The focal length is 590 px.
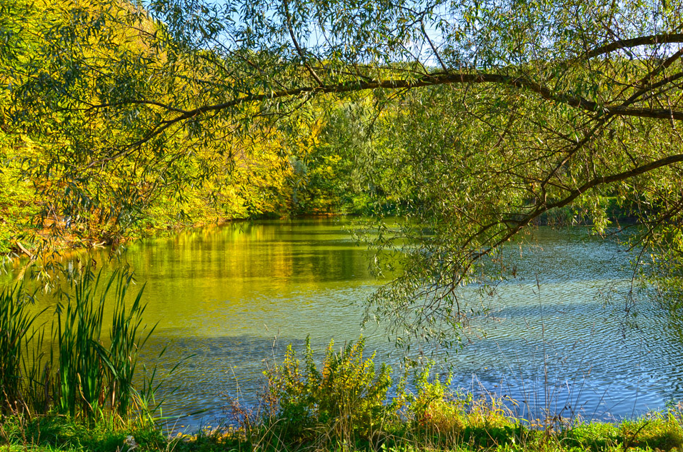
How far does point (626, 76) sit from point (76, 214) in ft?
10.8

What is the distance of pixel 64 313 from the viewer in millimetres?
8400

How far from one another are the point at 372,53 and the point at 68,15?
2115 millimetres

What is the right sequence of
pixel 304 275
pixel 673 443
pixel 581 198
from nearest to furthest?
pixel 673 443, pixel 581 198, pixel 304 275

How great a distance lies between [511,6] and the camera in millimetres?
4064

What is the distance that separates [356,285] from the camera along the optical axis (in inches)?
481

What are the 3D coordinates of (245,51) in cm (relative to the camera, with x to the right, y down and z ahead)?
(-63, -113, 383)

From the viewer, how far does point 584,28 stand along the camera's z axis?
3.51 m

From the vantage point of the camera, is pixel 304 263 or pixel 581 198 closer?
pixel 581 198

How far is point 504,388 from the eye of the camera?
19.2ft

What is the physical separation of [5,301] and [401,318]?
120 inches

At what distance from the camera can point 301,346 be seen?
769 cm

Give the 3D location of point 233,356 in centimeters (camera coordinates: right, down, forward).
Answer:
(-134, 162, 728)

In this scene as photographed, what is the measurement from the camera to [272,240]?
21497 mm

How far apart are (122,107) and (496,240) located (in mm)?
2946

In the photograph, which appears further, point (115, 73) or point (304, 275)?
point (304, 275)

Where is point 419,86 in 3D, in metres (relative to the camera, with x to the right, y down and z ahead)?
(0.53, -0.95, 4.04)

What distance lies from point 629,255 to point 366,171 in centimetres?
1187

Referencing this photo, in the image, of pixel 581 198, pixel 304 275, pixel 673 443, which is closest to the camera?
pixel 673 443

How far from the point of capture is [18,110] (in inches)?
156

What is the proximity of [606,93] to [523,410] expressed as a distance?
2767mm

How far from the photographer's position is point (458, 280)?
4467 millimetres

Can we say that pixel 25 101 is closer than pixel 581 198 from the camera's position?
Yes
